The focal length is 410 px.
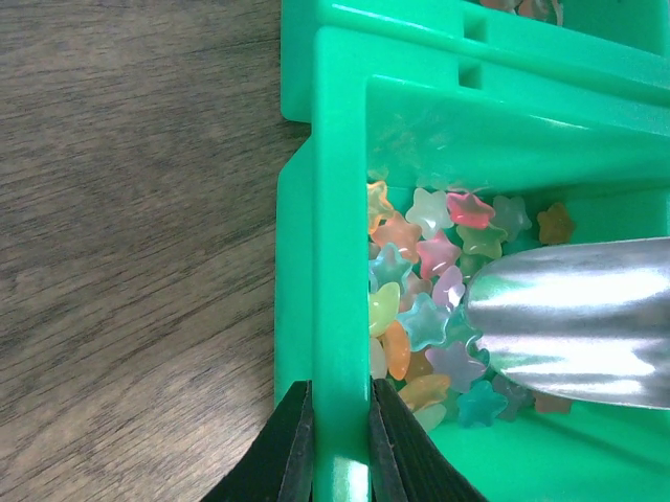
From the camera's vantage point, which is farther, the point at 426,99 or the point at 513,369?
the point at 513,369

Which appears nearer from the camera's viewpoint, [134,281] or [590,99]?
[590,99]

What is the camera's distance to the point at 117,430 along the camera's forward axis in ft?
0.43

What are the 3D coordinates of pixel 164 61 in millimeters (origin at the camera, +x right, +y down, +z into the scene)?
(-61, -68, 142)

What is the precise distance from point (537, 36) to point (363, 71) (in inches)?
1.87

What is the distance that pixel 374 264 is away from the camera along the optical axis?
0.508ft

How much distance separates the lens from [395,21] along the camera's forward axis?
8.2 centimetres

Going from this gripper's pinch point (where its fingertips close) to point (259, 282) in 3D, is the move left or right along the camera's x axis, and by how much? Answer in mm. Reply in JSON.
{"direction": "left", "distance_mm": 30}

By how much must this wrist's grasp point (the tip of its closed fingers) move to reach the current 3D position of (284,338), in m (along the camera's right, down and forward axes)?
(-0.018, -0.008, 0.037)

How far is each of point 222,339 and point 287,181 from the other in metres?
0.06

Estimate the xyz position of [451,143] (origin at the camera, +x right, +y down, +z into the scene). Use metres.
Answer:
(0.034, -0.033, 0.123)

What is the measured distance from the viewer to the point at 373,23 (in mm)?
81

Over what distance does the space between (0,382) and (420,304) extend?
0.14m

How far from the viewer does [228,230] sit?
0.15 m

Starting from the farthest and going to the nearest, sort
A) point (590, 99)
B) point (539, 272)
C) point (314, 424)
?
point (539, 272) → point (590, 99) → point (314, 424)

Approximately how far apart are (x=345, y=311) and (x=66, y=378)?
0.337ft

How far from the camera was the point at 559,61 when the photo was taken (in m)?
0.10

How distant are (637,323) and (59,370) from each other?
7.45 inches

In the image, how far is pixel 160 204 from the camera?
0.457ft

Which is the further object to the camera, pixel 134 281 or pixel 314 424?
pixel 134 281

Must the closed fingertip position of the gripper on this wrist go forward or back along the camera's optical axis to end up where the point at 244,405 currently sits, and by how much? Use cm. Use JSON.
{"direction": "forward", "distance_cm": 5.1}

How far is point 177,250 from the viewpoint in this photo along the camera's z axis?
0.461 ft

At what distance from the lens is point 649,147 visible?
0.12 meters

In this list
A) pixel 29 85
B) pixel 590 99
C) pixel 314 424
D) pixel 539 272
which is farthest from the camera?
pixel 539 272

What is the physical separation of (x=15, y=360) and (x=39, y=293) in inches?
0.82

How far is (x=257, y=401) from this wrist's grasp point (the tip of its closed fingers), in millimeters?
63

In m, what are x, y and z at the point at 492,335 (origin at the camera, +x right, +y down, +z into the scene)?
(0.062, 0.032, 0.164)
